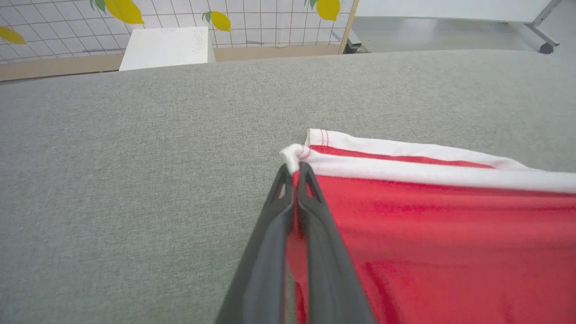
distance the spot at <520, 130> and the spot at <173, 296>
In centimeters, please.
36.9
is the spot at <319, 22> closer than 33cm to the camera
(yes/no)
No
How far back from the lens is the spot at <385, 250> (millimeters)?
151
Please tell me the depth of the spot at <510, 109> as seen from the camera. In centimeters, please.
25.9
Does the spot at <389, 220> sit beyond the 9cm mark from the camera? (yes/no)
Yes
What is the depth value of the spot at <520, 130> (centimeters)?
24.1
